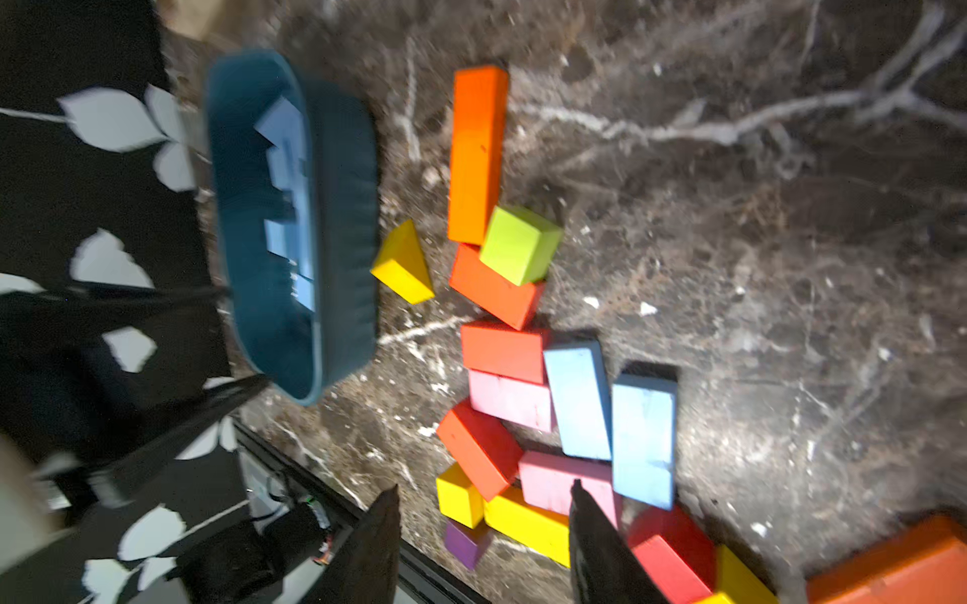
If the image were displayed upside down on a monitor, which of the blue block at (572, 361) or the orange block at (481, 82) would a viewer see further down the screen?
=> The orange block
If objects were handed over in order from the top of the image to the bottom, which of the orange block at (481, 82) or the blue block at (572, 361) would be handed over first?
=> The orange block
